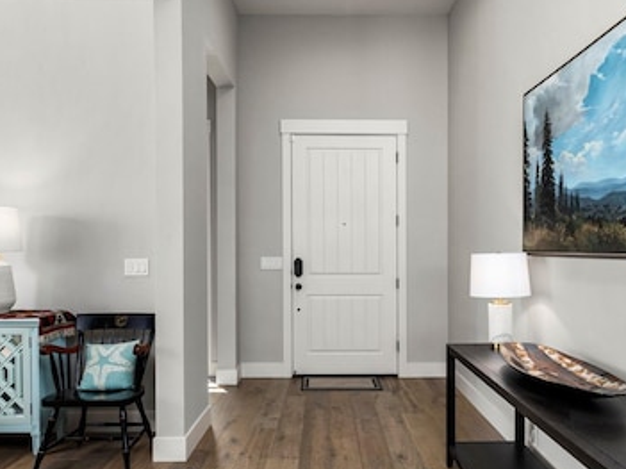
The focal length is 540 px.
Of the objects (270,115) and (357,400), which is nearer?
(357,400)

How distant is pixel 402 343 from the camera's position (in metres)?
4.67

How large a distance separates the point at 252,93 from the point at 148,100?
4.16 ft

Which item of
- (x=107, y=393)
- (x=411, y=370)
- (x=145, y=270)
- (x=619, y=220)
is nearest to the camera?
(x=619, y=220)

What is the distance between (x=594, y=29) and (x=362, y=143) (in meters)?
2.69

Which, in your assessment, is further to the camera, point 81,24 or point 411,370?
point 411,370

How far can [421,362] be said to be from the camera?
15.2 ft

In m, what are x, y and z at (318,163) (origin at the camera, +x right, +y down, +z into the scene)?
(0.06, -0.61, 4.75)

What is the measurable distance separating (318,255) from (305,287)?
299 millimetres

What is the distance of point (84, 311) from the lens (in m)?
3.67

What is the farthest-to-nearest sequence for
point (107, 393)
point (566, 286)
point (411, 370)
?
point (411, 370), point (107, 393), point (566, 286)

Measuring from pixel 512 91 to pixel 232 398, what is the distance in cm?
291

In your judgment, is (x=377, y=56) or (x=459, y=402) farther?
(x=377, y=56)

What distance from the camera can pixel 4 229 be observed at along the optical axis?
11.0 ft

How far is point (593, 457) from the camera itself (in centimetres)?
126

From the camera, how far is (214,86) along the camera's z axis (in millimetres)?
4801

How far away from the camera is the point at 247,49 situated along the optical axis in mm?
4781

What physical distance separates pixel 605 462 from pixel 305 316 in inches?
142

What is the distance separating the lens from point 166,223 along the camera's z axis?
9.73 ft

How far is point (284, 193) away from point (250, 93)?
90 centimetres

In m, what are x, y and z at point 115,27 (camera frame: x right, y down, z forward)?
(-1.26, -1.33, 3.71)

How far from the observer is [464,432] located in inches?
128

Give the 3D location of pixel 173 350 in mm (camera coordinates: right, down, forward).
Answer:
(-732, 626, 2961)
